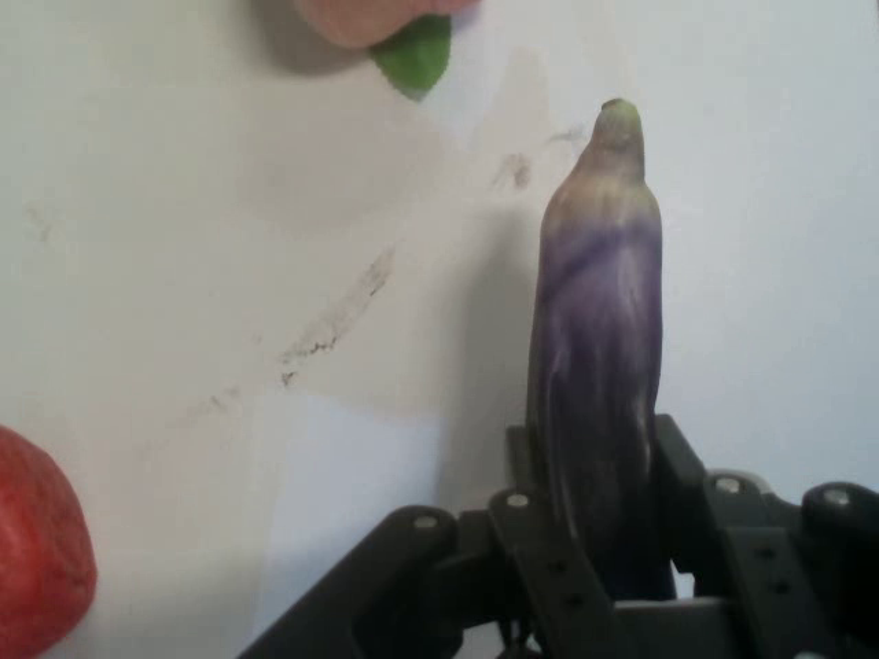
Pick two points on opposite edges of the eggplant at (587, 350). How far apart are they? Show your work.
Physical size ≈ 2.6 cm
Edges: (531, 353), (661, 348)
Size in the image = √((661 − 531)² + (353 − 348)²) = 130 px
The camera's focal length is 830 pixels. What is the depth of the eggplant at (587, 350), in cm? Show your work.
Distance from the camera = focal length × physical size ÷ size in the image = 830 × 2.6 ÷ 130 = 16.6 cm
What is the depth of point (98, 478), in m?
0.231
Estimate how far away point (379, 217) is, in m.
0.250
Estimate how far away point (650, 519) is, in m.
0.157
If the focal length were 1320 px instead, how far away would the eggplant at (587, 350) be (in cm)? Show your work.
Distance from the camera = focal length × physical size ÷ size in the image = 1320 × 2.6 ÷ 130 = 26.4 cm
